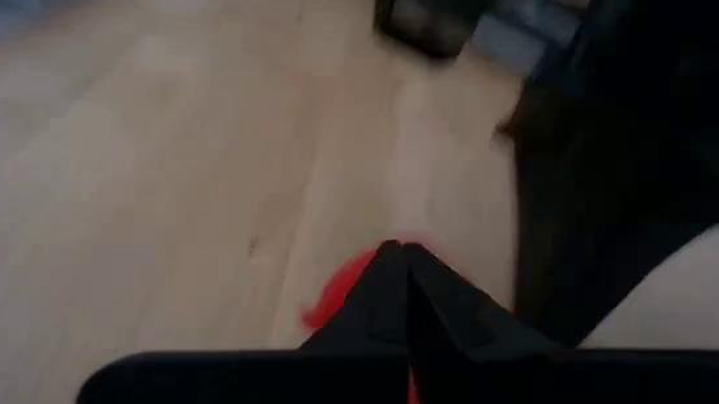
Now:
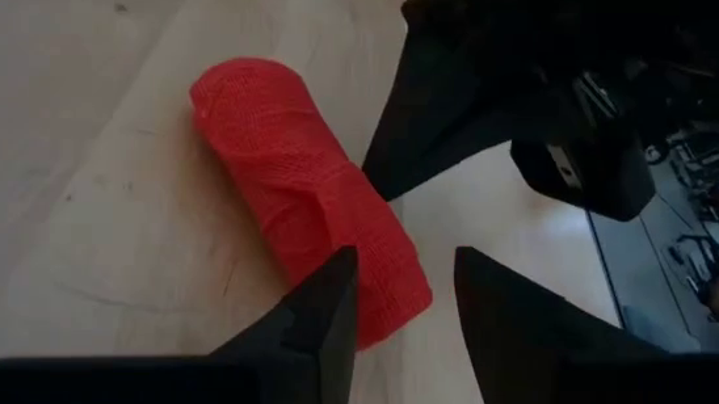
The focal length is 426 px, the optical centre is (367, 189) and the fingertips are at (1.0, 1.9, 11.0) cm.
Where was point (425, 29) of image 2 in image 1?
[526, 147]
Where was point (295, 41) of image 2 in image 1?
[412, 196]
